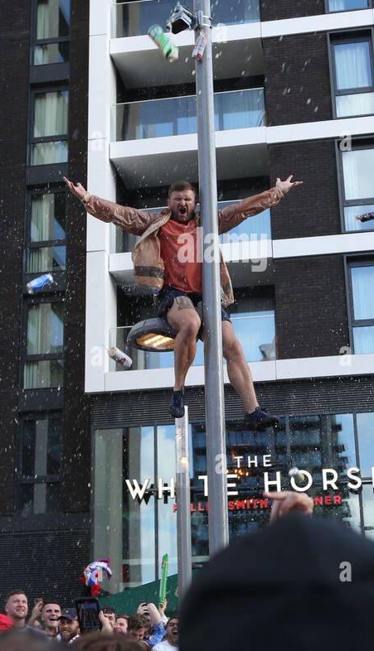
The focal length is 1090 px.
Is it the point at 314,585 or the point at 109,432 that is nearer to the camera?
the point at 314,585

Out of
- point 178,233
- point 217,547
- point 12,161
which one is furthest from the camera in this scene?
point 12,161

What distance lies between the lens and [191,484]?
24.8m

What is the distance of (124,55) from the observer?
28591 millimetres

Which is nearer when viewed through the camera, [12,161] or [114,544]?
[114,544]

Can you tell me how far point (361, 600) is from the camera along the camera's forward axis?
5.98 feet

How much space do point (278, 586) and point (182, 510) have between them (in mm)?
7270

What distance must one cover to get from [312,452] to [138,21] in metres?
12.8

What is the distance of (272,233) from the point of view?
25888 millimetres

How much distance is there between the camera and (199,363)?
2428cm

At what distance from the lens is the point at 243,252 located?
85.6 feet

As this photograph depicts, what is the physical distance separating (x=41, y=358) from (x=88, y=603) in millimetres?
20965

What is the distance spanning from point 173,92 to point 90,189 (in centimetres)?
484

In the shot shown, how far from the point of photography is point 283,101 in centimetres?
2682

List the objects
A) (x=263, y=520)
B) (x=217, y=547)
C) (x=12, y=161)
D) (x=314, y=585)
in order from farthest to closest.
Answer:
1. (x=12, y=161)
2. (x=263, y=520)
3. (x=217, y=547)
4. (x=314, y=585)

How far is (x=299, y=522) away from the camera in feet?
6.30

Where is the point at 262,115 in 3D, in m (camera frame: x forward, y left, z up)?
(26.81, -1.87, 5.20)

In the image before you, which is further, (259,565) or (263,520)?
(263,520)

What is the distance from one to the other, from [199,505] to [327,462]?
3.05 meters

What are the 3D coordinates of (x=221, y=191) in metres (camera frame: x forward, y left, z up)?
(28.71, -0.92, 3.54)

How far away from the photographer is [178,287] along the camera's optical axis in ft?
29.4

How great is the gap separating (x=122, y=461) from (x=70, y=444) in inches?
129

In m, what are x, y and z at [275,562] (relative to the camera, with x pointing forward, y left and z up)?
(1.87, -0.15, -0.40)
